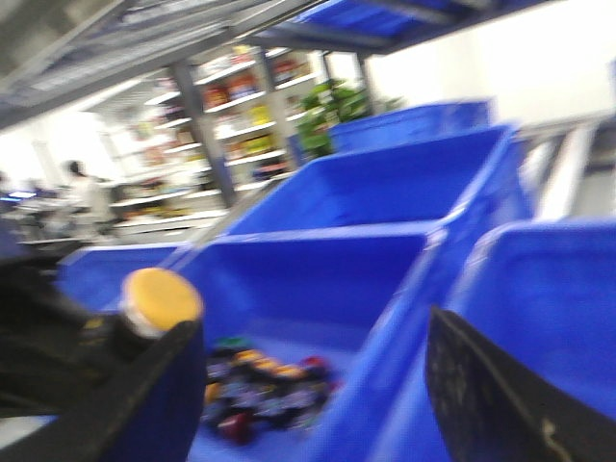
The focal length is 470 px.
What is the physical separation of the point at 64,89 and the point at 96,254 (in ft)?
1.183

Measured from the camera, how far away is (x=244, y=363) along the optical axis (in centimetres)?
67.6

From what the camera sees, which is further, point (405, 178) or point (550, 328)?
point (405, 178)

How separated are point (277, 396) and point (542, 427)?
0.564 meters

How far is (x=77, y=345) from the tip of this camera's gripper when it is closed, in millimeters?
179

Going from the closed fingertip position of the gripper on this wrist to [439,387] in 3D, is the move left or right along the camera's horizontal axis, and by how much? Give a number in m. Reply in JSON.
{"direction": "right", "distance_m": 0.027}

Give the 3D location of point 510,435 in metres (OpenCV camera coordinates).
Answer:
(0.031, 0.033, 0.073)

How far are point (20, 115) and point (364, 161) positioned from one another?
0.727 m

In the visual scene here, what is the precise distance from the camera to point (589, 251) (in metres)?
0.431

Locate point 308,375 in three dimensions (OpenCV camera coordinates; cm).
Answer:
(0.4, 19.8, 60.4)

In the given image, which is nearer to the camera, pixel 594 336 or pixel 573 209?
pixel 594 336

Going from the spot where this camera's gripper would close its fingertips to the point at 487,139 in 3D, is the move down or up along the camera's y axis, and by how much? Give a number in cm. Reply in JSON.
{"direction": "up", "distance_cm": 16.2}

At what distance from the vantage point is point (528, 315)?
1.606ft

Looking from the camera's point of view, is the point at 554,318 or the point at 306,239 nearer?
the point at 554,318

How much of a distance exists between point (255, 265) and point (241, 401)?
207 millimetres

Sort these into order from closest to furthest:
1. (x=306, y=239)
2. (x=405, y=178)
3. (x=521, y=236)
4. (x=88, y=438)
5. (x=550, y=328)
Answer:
(x=88, y=438)
(x=521, y=236)
(x=550, y=328)
(x=306, y=239)
(x=405, y=178)

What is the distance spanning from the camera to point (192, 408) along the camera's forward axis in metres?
0.105

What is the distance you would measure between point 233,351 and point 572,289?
1.516 feet

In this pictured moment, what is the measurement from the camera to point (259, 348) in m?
0.743

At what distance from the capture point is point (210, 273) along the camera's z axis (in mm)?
776

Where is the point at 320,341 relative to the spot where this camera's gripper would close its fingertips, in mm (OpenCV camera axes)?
(20, 146, 580)

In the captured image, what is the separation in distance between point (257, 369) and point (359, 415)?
0.313 metres

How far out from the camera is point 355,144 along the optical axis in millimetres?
1812

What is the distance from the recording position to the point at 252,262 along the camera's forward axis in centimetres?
74.0

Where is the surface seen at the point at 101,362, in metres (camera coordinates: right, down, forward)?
(-0.100, 0.070, 0.235)

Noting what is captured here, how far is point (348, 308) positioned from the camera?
0.670 m

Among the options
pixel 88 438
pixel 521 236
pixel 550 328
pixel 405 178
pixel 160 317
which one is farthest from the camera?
pixel 405 178
